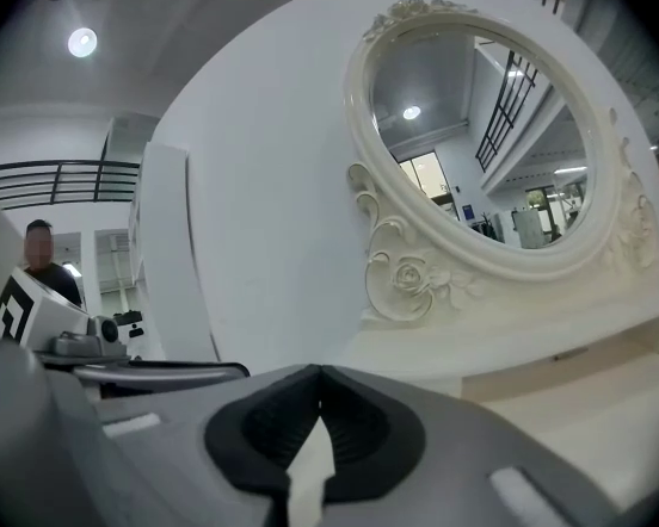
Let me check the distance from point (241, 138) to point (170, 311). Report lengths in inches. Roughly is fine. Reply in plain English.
In the real scene, point (241, 138) and point (170, 311) are separated by 31 in, point to point.

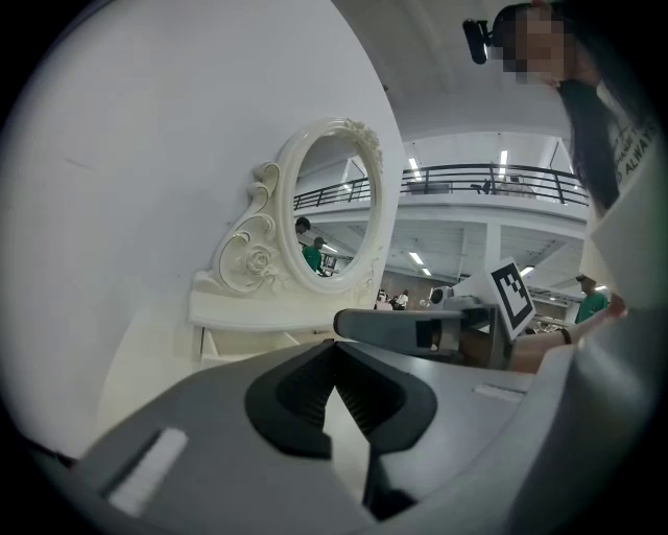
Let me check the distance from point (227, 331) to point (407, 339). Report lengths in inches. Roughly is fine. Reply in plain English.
In the real scene, point (227, 331) and point (407, 339) are separated by 10 in, point to point.

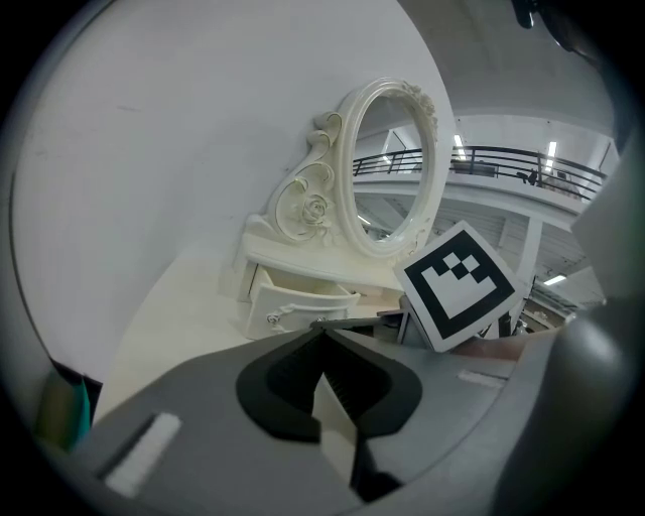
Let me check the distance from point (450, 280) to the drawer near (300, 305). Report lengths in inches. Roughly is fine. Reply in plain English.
In the real scene, point (450, 280) and the drawer near (300, 305) are separated by 6 in, point to point.

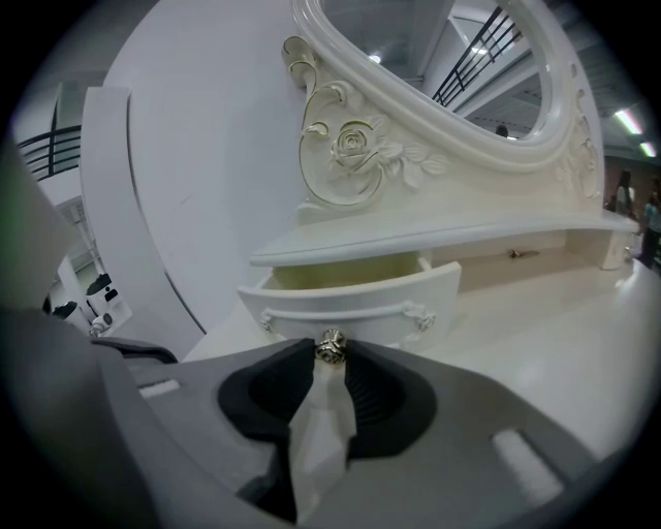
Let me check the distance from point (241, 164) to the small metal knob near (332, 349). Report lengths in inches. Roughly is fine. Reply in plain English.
In the real scene, point (241, 164) and the small metal knob near (332, 349) are separated by 14 in, point to point.

